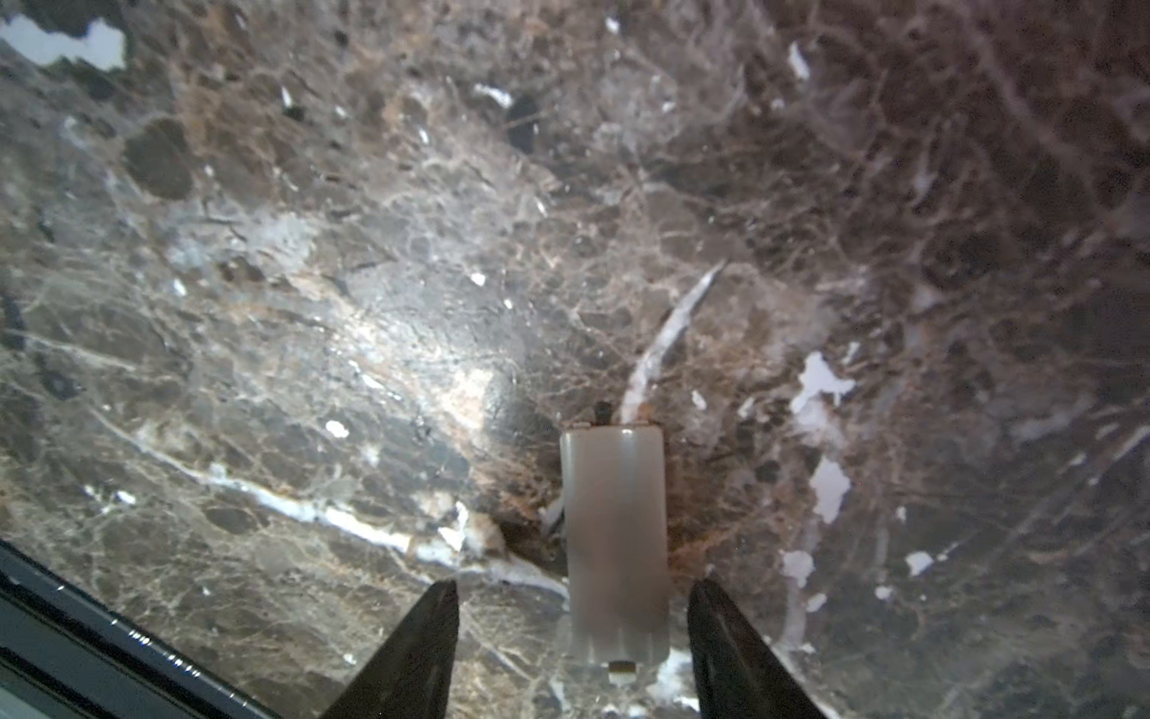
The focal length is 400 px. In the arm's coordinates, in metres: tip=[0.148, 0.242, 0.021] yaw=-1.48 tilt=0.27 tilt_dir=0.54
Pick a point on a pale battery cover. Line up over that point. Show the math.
Pale battery cover: at (613, 541)
Going straight down, the gripper lands at: (568, 584)
Offset right in the picture ≈ 0.011 m
Offset up in the picture ≈ 0.011 m
Picture right, in the arm's axes = (cos(yaw), sin(yaw)) = (cos(-1.48), sin(-1.48)) = (0.091, -0.996)
Picture up, in the arm's axes = (-sin(yaw), cos(yaw)) = (0.996, 0.091)
Move = offset right · picture right + offset up · picture up = 0.011 · (0.091, -0.996) + 0.011 · (0.996, 0.091) = (0.012, -0.010) m
New position = tip + move = (0.148, 0.242) + (0.012, -0.010) = (0.160, 0.232) m
Length of the move = √(0.012² + (-0.010)²) = 0.016 m
Lined up to begin with (within 0.02 m)? 0.016 < 0.02, so yes
